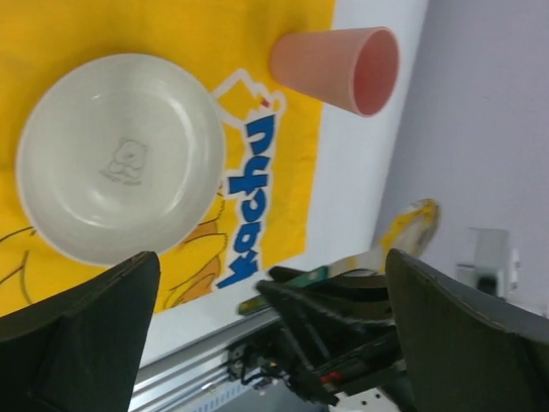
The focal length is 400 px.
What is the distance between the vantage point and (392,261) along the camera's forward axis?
143mm

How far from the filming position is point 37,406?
73 mm

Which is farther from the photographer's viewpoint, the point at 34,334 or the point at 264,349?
the point at 264,349

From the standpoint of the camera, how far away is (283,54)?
0.441 metres

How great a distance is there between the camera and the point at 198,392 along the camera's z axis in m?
0.580

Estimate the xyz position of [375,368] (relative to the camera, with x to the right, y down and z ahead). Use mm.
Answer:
(69, 111, 269)

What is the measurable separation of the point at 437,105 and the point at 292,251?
38.2cm

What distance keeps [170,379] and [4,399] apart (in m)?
0.515

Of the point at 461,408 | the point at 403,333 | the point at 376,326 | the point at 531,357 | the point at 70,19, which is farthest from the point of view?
the point at 70,19

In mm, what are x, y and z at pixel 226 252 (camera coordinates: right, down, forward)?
(-63, 62, 518)

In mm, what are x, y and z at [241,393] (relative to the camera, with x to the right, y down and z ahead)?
(-56, 317, 662)

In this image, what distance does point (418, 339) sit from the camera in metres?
0.116

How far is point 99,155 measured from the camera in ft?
1.156

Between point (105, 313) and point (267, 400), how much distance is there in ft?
2.360

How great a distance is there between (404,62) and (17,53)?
1.883 feet

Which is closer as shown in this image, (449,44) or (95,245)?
(95,245)

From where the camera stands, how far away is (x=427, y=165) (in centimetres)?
75.2

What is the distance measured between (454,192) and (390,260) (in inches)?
25.62

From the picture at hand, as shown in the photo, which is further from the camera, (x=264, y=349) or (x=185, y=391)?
(x=264, y=349)

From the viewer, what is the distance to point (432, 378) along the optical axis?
10.6 centimetres

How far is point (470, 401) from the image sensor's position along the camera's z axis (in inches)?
3.36

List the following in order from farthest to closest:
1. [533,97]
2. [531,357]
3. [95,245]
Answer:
[533,97]
[95,245]
[531,357]
